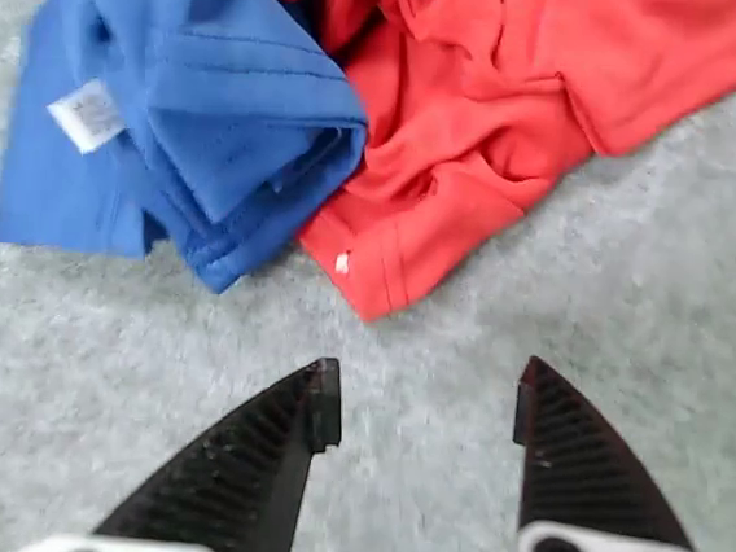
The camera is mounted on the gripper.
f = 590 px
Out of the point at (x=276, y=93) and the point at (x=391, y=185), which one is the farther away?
the point at (x=391, y=185)

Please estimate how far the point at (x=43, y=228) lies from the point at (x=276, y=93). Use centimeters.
9.0 cm

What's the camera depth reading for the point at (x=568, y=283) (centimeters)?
19.5 cm

